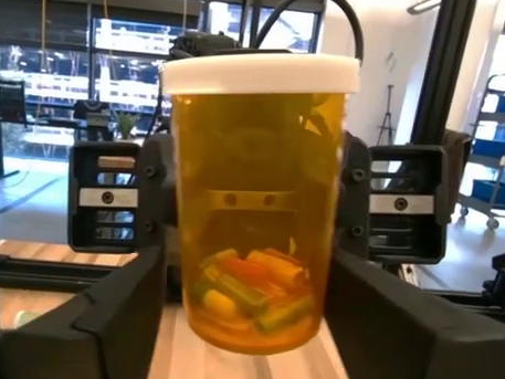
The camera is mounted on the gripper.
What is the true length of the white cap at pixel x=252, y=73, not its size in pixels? Approx. 4.2 centimetres.
